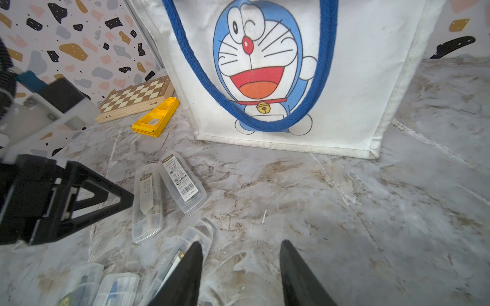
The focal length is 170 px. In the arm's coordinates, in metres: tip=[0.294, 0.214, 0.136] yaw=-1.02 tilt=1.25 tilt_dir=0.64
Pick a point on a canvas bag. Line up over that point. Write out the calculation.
Canvas bag: at (371, 79)
Where the gripper would land: (270, 288)
Offset right in the image ≈ 0.137 m
Offset up in the image ≈ 0.148 m
Image right, in the arm's axes = (cos(yaw), sin(yaw)) = (cos(-1.02), sin(-1.02)) = (0.523, -0.852)
Image up, in the arm's axes = (-sin(yaw), cos(yaw)) = (0.852, 0.523)
Move = offset right × image right + offset up × image up = 0.137 × (0.523, -0.852) + 0.148 × (0.852, 0.523) = (0.198, -0.039) m
New position = tip + move = (0.294, 0.214) + (0.198, -0.039) = (0.492, 0.175) m
Length of the move = √(0.198² + (-0.039)²) = 0.202 m
Lined up before the move (within 0.02 m)? 0.202 ≥ 0.02, so no
